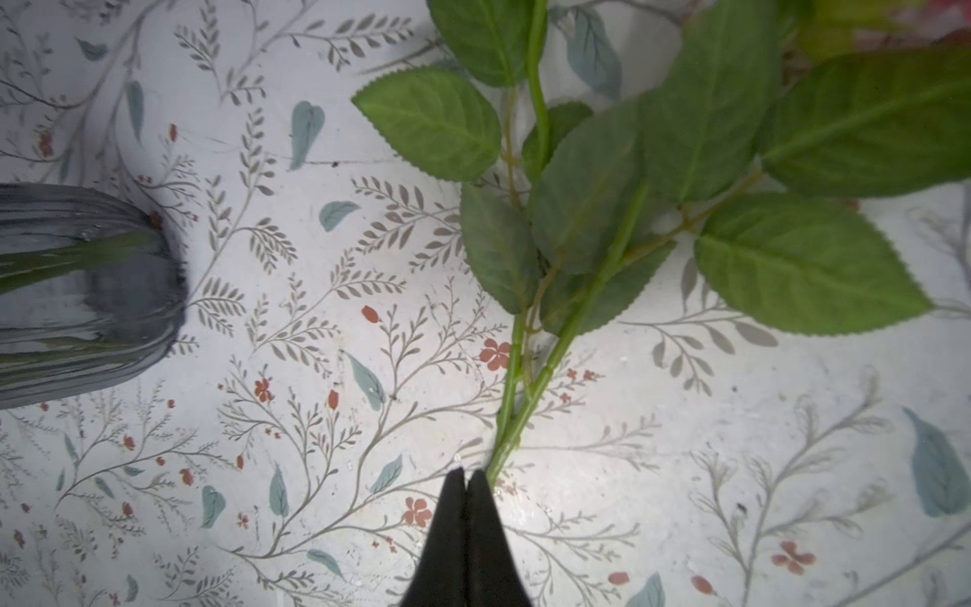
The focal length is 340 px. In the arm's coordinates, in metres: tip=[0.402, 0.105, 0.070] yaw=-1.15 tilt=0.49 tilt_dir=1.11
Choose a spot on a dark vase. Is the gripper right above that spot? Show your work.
Dark vase: at (92, 285)
Where the gripper would land: (505, 406)
Gap right in the image ≈ -0.192 m
Gap up in the image ≈ 0.049 m
Image right, in the arm's axes = (cos(yaw), sin(yaw)) = (cos(-1.15), sin(-1.15)) = (0.408, -0.913)
Image up, in the arm's axes = (-sin(yaw), cos(yaw)) = (0.913, 0.408)
Move = gap right * image right + gap up * image up = -0.192 * (0.408, -0.913) + 0.049 * (0.913, 0.408) = (-0.034, 0.195) m
Goal = tip + move = (0.402, 0.105) + (-0.034, 0.195) = (0.368, 0.300) m
Distance to move = sqrt((-0.034)^2 + 0.195^2) = 0.198 m
Lined up (within 0.02 m)? 0.198 >= 0.02, so no
